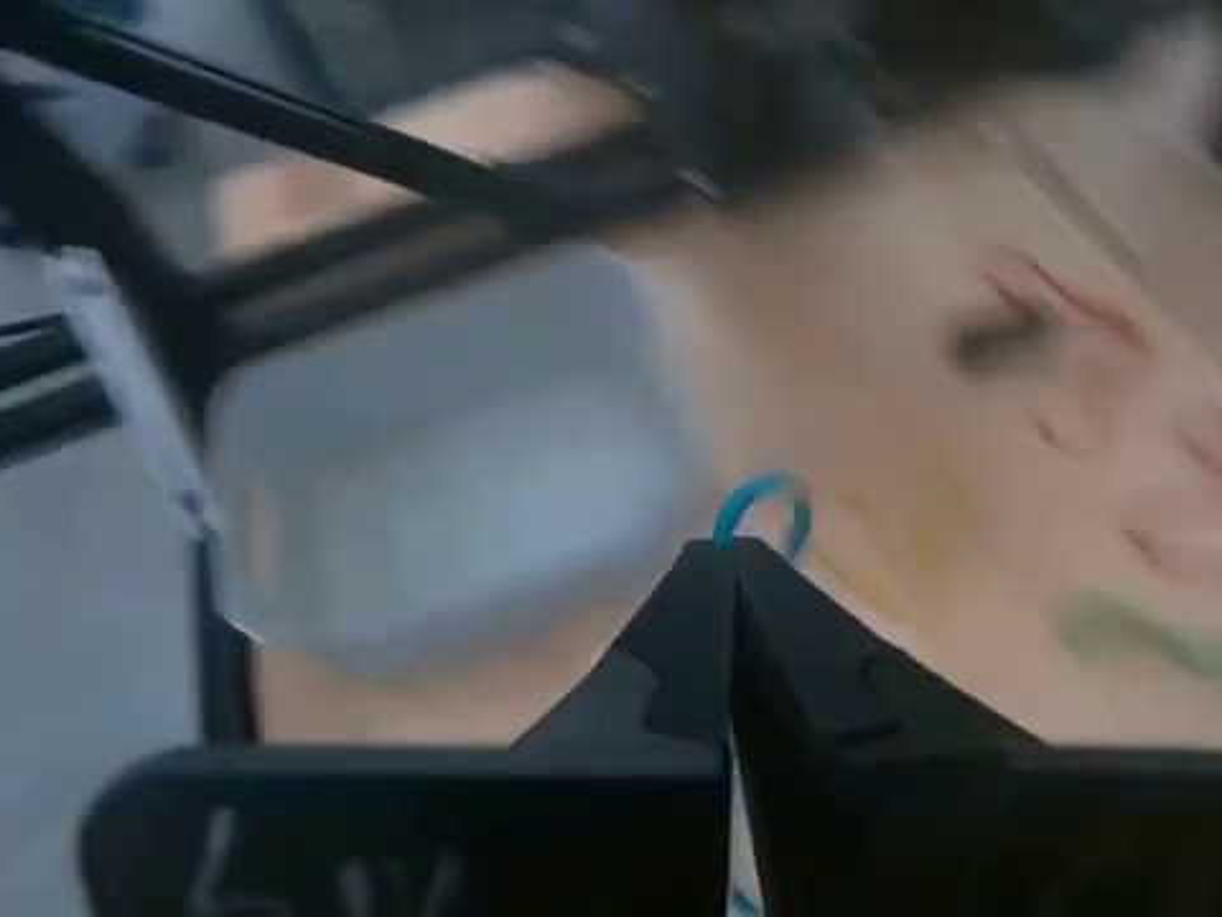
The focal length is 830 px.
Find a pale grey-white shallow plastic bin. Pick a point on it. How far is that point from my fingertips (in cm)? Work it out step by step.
Where the fingertips would meet: pixel (707, 596), depth: about 10.9 cm
Pale grey-white shallow plastic bin: pixel (459, 469), depth: about 42.1 cm
Ahead = object depth - fingertip depth = 42.1 - 10.9 = 31.2 cm
Right of the fingertips: about -9.5 cm
Down from the fingertips: about -1.1 cm
Total distance = sqrt(ahead^2 + right^2 + down^2) = sqrt(31.2^2 + (-9.5)^2 + (-1.1)^2) = 32.6 cm
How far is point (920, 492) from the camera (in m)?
0.379
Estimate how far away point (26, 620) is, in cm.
41.5
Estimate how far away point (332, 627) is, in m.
0.380
